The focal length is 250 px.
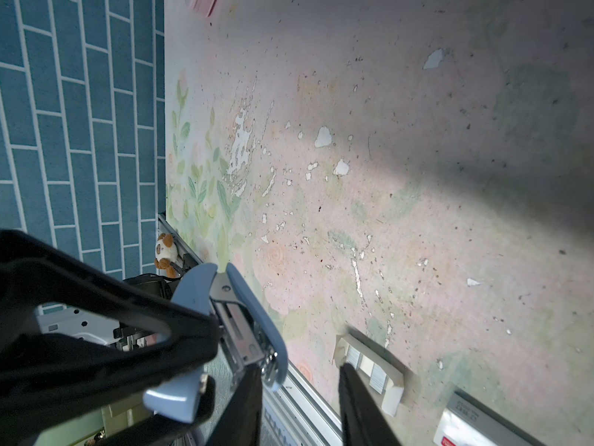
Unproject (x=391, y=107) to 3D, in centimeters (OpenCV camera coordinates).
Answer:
(7.1, -8.0, 19.2)

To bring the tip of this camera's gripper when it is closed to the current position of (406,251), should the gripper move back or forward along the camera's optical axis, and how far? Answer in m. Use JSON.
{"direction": "forward", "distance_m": 0.099}

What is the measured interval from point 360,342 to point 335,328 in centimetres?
3.0

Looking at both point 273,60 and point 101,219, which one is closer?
point 273,60

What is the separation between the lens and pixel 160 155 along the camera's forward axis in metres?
0.644

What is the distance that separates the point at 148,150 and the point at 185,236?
242mm

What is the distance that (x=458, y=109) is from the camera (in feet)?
0.528

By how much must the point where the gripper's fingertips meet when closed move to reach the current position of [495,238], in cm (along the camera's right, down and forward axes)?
(12.0, -4.6, 5.9)

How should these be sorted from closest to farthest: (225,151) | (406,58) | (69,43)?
(406,58) → (225,151) → (69,43)

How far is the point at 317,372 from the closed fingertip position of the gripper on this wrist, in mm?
209

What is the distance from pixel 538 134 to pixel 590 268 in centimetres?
6.8

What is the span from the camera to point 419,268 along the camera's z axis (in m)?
0.185

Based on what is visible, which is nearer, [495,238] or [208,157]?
[495,238]

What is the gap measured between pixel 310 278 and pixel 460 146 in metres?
0.173

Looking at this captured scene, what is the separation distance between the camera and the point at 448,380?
0.574 feet

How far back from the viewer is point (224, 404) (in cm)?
28.0

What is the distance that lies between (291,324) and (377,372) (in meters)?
0.119

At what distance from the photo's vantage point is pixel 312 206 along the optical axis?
25.9 centimetres

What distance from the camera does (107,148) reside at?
56.7cm

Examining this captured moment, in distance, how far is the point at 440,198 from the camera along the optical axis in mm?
171

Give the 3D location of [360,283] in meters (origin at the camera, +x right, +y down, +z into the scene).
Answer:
(0.057, 0.051, 0.223)

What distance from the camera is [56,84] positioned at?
0.488 m

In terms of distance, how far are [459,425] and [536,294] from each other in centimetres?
9.0

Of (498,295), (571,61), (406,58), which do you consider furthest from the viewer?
(406,58)

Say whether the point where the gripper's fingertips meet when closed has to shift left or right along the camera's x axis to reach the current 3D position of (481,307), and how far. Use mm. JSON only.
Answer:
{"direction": "right", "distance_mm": 118}

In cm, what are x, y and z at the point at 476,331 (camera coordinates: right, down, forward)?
(11.6, 6.6, 16.1)
